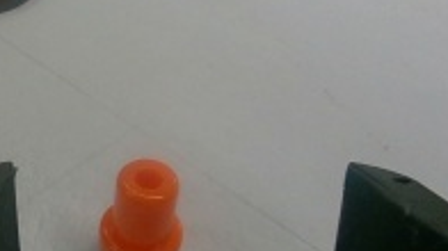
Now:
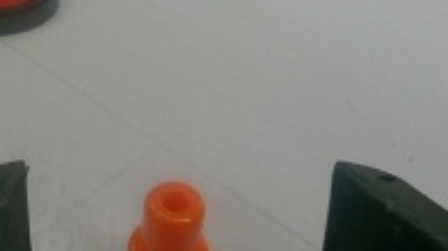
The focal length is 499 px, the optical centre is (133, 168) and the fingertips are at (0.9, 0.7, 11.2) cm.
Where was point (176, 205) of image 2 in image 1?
[149, 182]
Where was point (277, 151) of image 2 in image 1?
[255, 137]
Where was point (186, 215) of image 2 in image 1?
[159, 192]
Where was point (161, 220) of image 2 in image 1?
[133, 197]
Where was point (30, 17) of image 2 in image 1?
out of view
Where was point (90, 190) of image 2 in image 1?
[63, 172]
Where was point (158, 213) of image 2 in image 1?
[131, 190]
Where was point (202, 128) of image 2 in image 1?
[179, 113]
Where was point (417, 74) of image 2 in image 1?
[396, 66]
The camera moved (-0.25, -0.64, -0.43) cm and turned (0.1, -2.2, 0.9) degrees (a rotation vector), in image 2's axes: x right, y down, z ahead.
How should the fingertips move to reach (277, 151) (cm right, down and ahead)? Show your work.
Match in image 1: (255, 137)
Lens distortion: small
Without the rotation = (255, 137) rotated by (-0.1, 2.2, -0.9) degrees = (275, 135)
Shift in y = 135 - 151 = -16 px
Pixels from centre = 135 - 168 = -33 px
Depth = (focal length · move down - pixels from centre · move ahead) / shift = (499 · (-0.64) - (-33) · (-0.43)) / (-16) = (-319.36 - 14.19) / (-16) = -333.55 / (-16) = 20.8 cm
Right of the camera = (x - centre x) · depth / focal length = (277 - 133) · 20.8 / 499 = 6.0 cm
Down from the camera = (y - centre y) · depth / focal length = (151 - 168) · 20.8 / 499 = -0.7 cm
Offset = (right, down, depth) - fingertips = (6.0, -0.7, 20.8) - (0.9, 0.7, 11.2) = (5.1, -1.4, 9.6) cm
Is that point where the fingertips would close? no
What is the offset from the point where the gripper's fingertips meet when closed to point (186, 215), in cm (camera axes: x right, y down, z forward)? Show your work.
Match in image 1: (159, 192)
Lens distortion: small
Without the rotation = (159, 192) rotated by (-0.1, 2.2, -0.9) degrees = (179, 192)
Shift in y = 192 - 215 = -23 px
Pixels from centre = 192 - 168 = 24 px
Depth = (focal length · move down - pixels from centre · move ahead) / shift = (499 · (-0.64) - 24 · (-0.43)) / (-23) = (-319.36 - (-10.32)) / (-23) = -309.04 / (-23) = 13.4 cm
Right of the camera = (x - centre x) · depth / focal length = (186 - 133) · 13.4 / 499 = 1.4 cm
Down from the camera = (y - centre y) · depth / focal length = (215 - 168) · 13.4 / 499 = 1.3 cm
Offset = (right, down, depth) - fingertips = (1.4, 1.3, 13.4) - (0.9, 0.7, 11.2) = (0.5, 0.6, 2.2) cm
Is that point where the fingertips would close? no
